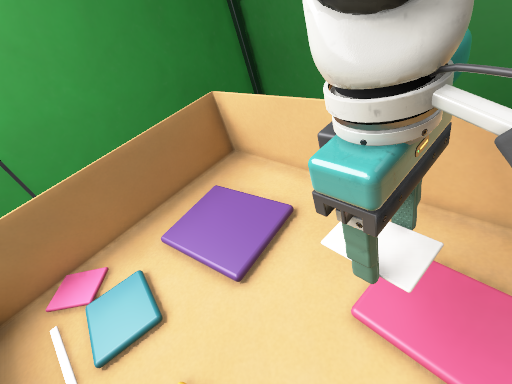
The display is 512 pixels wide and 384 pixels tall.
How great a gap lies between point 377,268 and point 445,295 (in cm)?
17.8

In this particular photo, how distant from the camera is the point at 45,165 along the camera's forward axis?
5.816 feet

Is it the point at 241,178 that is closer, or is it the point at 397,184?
the point at 397,184

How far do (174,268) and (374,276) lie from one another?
0.388m

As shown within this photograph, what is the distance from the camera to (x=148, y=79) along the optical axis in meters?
2.049

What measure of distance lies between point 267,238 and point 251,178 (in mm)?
216

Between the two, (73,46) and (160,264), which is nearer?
(160,264)

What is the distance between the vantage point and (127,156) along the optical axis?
1.981 ft

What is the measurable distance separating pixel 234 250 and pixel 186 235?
4.74 inches

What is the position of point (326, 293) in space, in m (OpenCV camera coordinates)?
(0.100, 0.144, 0.402)

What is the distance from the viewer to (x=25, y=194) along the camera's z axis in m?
1.745

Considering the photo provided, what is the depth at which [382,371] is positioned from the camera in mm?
314

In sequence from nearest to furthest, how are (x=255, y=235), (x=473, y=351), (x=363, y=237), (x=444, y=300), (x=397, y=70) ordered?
(x=397, y=70)
(x=363, y=237)
(x=473, y=351)
(x=444, y=300)
(x=255, y=235)

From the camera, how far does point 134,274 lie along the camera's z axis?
0.519 m

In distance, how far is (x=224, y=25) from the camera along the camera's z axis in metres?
2.339

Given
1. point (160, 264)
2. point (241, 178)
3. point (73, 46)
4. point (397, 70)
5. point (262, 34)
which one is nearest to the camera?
point (397, 70)

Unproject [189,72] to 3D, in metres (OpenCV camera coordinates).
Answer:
(-0.528, -0.949, 2.246)

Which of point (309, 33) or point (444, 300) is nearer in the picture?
point (309, 33)

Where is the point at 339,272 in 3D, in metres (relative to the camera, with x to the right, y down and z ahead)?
(0.124, 0.120, 0.421)

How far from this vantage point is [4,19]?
1.474 metres

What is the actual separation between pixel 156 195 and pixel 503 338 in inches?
25.25

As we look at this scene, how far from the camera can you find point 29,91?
1.621 metres

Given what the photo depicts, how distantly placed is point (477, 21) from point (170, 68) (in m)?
1.893
